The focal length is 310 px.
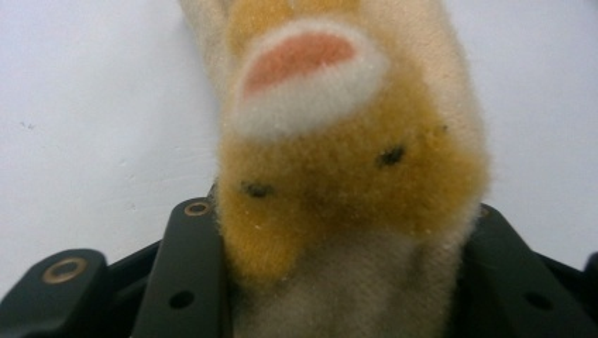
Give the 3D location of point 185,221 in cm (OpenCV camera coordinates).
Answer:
(-2.8, 1.4, 7.7)

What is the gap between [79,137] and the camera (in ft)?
0.387

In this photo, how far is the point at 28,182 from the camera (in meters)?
0.113

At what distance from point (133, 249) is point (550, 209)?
154 millimetres

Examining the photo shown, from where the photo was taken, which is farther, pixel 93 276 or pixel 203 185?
pixel 203 185

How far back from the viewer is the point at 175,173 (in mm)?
115

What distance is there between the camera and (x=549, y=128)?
0.122 m

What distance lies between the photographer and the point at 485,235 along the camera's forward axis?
70 millimetres

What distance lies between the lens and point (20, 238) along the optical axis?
107mm

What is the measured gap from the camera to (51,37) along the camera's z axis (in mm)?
129

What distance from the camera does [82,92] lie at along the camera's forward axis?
0.123 metres

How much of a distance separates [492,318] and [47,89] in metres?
0.164

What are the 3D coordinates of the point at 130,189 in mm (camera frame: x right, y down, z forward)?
(-62, 8, 113)

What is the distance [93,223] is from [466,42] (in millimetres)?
166

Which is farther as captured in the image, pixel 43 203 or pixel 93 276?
pixel 43 203

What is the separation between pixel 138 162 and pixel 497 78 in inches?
5.85

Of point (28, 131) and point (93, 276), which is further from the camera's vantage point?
point (28, 131)
